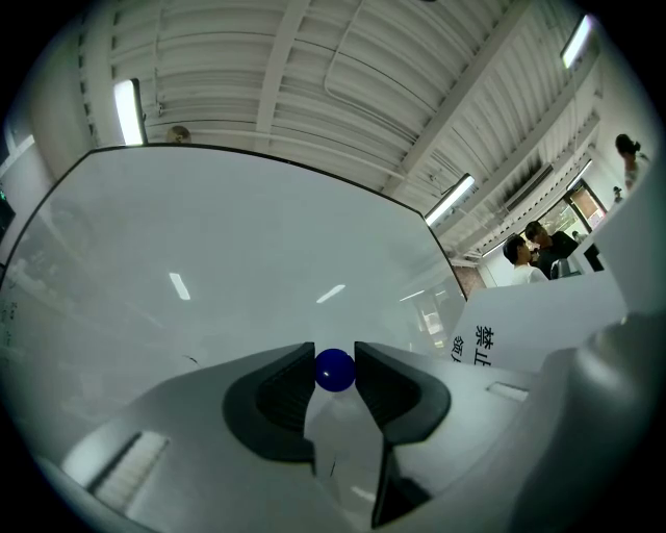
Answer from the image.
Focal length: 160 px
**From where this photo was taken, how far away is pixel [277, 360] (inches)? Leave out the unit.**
2.5

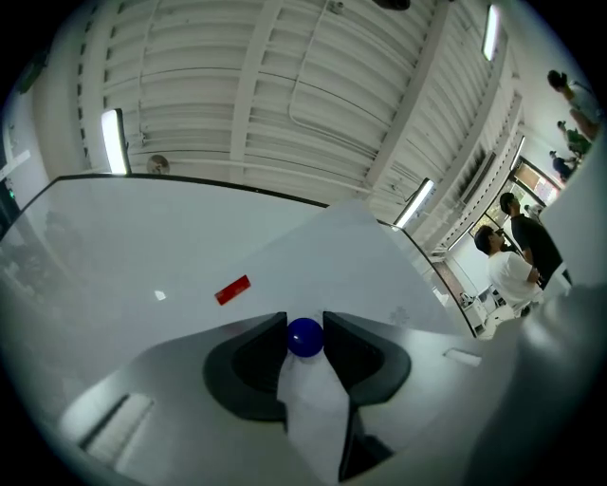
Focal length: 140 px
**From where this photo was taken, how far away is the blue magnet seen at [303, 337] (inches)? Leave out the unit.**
3.5

